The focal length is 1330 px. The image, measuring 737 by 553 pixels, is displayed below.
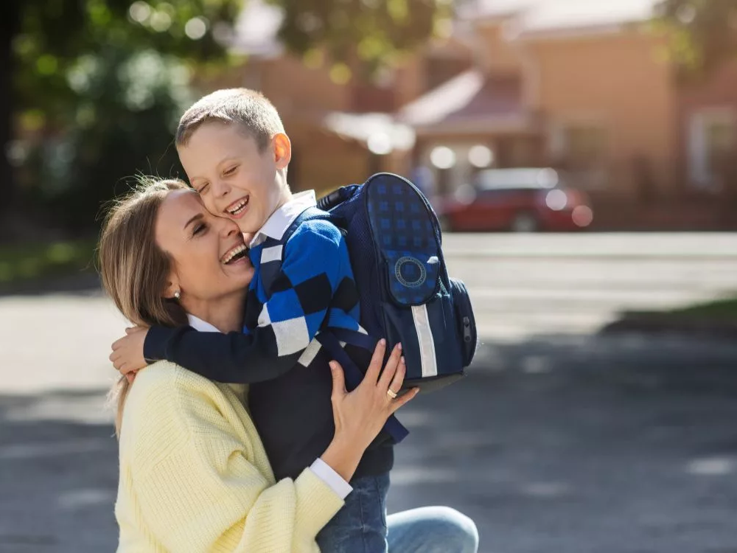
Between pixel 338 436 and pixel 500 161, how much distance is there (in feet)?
131

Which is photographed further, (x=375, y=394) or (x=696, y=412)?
(x=696, y=412)

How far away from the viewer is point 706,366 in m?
11.0

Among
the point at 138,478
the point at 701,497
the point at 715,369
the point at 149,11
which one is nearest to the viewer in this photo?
the point at 138,478

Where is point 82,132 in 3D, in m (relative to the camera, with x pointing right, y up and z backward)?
(-6.92, 3.49, -32.26)

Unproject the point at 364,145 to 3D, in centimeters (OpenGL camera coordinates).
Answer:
(-13, 427, -4353)

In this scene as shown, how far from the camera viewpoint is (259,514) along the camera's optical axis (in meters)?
2.55

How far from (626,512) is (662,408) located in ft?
9.90

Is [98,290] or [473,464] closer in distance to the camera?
[473,464]

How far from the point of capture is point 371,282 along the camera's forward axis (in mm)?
2633

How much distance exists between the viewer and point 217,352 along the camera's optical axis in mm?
2582

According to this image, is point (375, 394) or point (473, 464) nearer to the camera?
point (375, 394)

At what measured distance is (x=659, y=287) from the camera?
18.5 m

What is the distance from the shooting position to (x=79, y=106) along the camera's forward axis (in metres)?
34.1

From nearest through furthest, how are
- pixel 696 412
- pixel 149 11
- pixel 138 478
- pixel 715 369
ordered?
1. pixel 138 478
2. pixel 696 412
3. pixel 715 369
4. pixel 149 11

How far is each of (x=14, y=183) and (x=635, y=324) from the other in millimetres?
17412

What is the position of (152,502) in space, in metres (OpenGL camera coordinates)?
(-0.42, -0.44, -2.58)

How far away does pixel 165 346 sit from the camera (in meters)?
2.64

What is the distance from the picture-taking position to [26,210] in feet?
95.1

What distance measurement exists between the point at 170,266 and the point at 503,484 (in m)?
4.40

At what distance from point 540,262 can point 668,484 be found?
56.7ft

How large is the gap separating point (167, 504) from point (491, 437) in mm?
5775

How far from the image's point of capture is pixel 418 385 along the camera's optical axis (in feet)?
8.85
